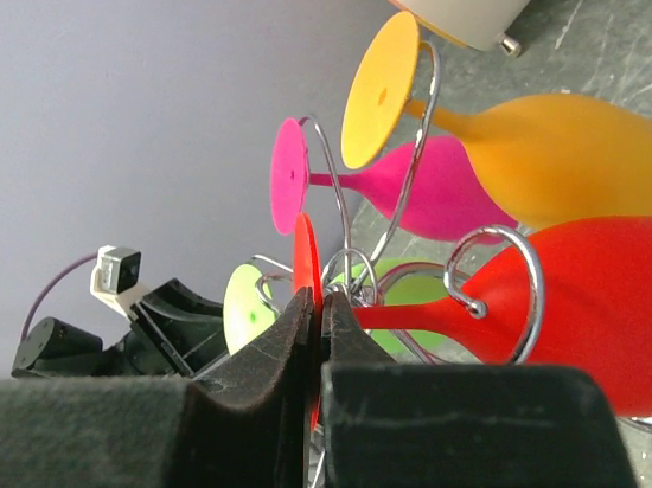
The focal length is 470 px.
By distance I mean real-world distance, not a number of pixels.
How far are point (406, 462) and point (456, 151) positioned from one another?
309 mm

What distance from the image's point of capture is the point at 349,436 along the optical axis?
0.031 m

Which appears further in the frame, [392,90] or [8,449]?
[392,90]

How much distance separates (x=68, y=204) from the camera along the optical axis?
73.4 centimetres

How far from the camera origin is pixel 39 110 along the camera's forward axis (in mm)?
665

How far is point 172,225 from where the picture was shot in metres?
0.805

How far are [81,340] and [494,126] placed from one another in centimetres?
45.6

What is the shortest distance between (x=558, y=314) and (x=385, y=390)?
0.142 metres

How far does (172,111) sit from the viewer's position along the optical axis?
724 millimetres

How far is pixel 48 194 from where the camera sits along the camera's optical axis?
2.357 ft

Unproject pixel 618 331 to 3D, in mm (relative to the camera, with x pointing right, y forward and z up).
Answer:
(96, 149, -29)

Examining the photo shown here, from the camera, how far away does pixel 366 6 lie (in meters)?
0.748

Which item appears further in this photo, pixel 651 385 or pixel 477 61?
pixel 477 61

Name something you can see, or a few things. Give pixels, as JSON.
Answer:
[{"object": "orange glass", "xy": [571, 160]}, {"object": "pink glass", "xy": [429, 197]}, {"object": "red wine glass", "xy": [618, 314]}]

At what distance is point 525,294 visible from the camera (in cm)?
15.9

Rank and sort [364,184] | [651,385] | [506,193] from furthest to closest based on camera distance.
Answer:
[364,184] → [506,193] → [651,385]

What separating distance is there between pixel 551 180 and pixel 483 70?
0.479 meters

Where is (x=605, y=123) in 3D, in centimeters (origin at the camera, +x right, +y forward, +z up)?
(14.0, 22.6, 6.0)
